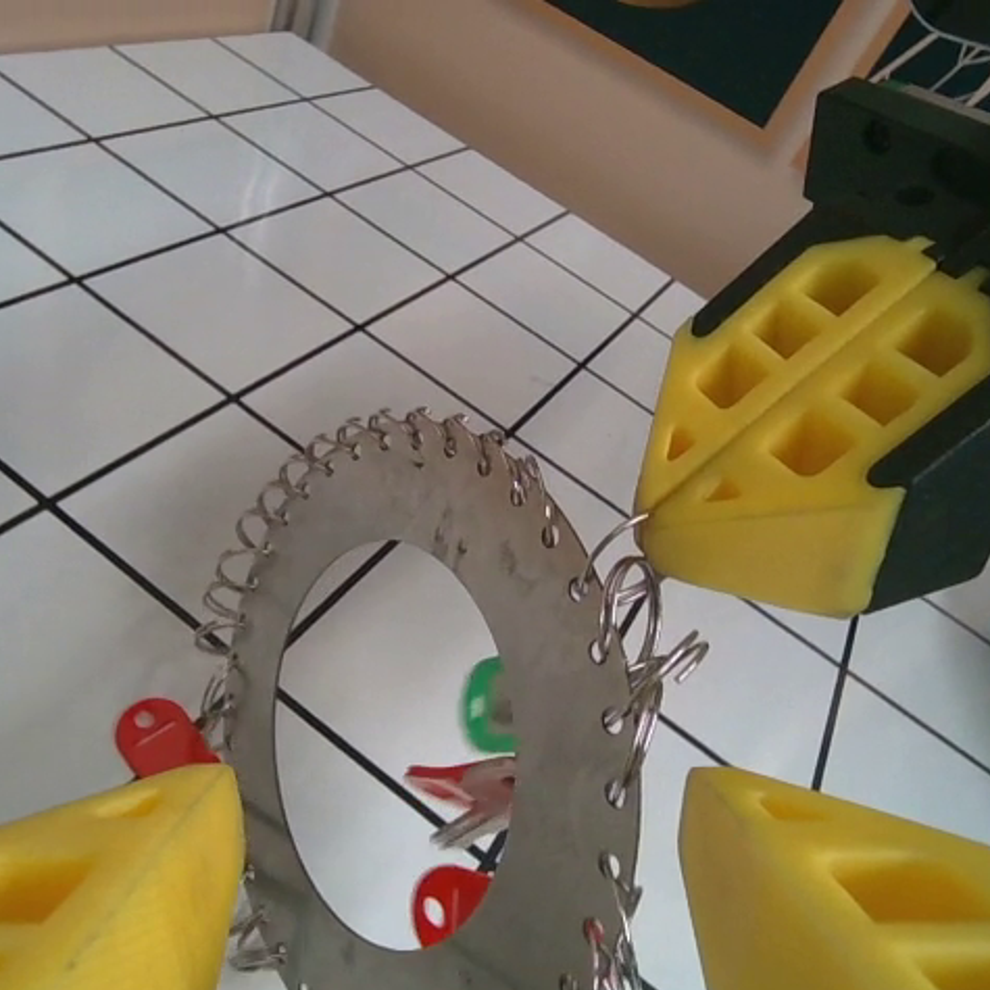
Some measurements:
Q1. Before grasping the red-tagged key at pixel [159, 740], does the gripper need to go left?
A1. Yes

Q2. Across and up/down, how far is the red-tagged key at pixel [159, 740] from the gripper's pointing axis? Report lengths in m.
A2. Left 0.091 metres and down 0.104 metres

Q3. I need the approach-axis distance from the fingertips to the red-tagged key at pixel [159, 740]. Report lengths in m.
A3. 0.124 metres

